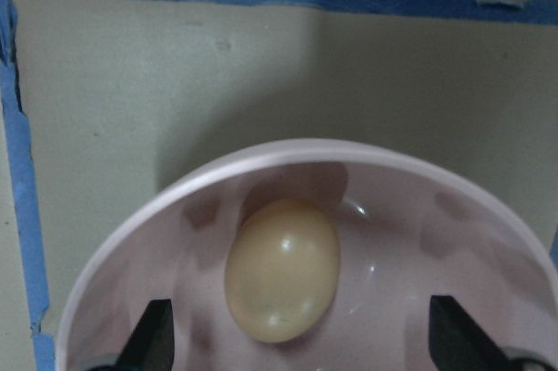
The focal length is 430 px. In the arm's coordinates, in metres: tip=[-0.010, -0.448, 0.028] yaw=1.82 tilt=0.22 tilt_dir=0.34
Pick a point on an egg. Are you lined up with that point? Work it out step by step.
Egg: pixel (283, 270)
Going straight down, the gripper lands at: (297, 309)
Gap right in the picture ≈ -0.005 m
Gap up in the picture ≈ 0.016 m
Picture right, in the arm's axes = (cos(yaw), sin(yaw)) = (cos(1.82), sin(1.82)) = (-0.247, 0.969)
Picture up, in the arm's axes = (-sin(yaw), cos(yaw)) = (-0.969, -0.247)
Move = gap right × picture right + gap up × picture up = -0.005 × (-0.247, 0.969) + 0.016 × (-0.969, -0.247) = (-0.014, -0.009) m
Goal = tip + move = (-0.010, -0.448) + (-0.014, -0.009) = (-0.024, -0.457) m
Length of the move = √((-0.014)² + (-0.009)²) = 0.017 m
Lined up (within 0.02 m)? 0.017 < 0.02, so yes
